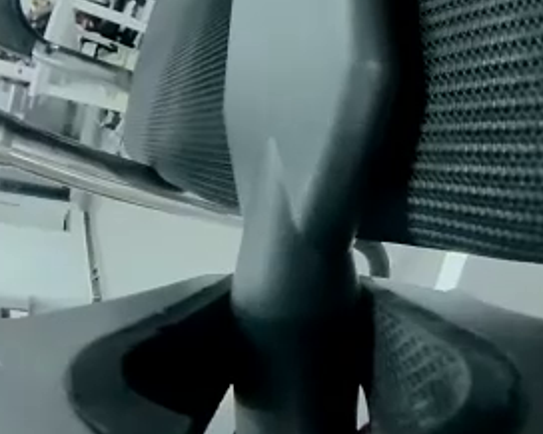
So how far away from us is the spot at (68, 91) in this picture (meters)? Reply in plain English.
The spot at (68, 91) sits about 1.55 metres away.
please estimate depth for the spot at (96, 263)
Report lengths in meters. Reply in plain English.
The spot at (96, 263) sits about 3.81 metres away.
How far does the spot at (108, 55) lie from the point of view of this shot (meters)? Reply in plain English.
Its depth is about 2.37 metres.
